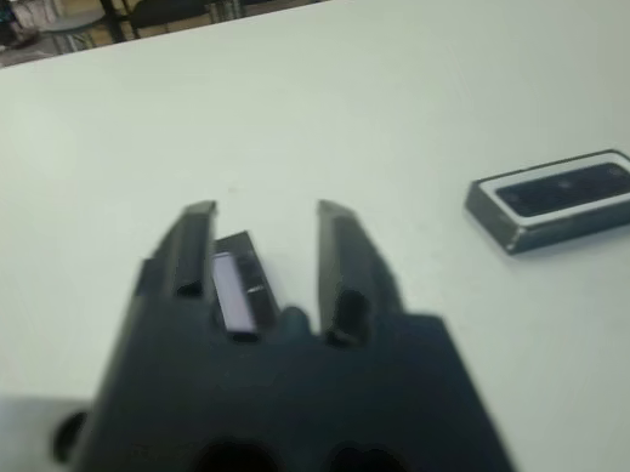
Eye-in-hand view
If I'm looking through this camera, how far away is pixel [424, 78] (metres)? Round it.
About 0.43 m.
In terms of depth, which comes first from the camera: pixel [46, 276] or the lid at pixel [239, 291]?
Should be the lid at pixel [239, 291].
How far does the camera sit from pixel [606, 414] (metres)? Round it.
Its depth is about 0.17 m.
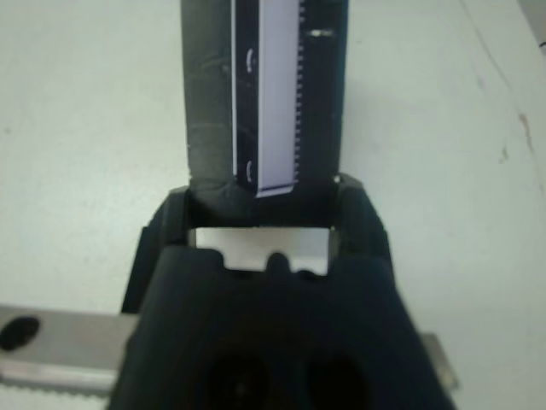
If I'm looking through this camera, how far away is the lid at pixel [274, 93] (metres)? Round it.
About 0.08 m.
How far does the camera sit from pixel [382, 45] (metres)? Round it.
Its depth is about 0.18 m.
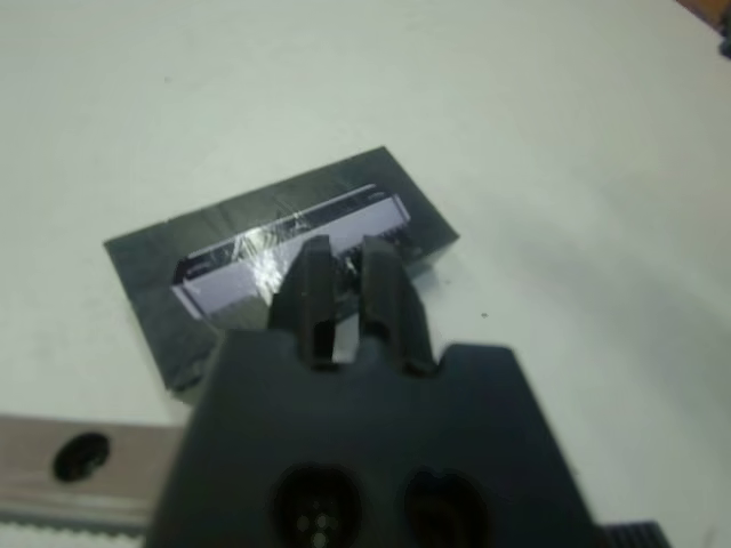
If I'm looking through this camera, how far away is the lid at pixel [287, 247] (metres)? Round it.
About 0.11 m.
How far does the camera sit from pixel [615, 147] (metres)? Round it.
Its depth is about 0.23 m.
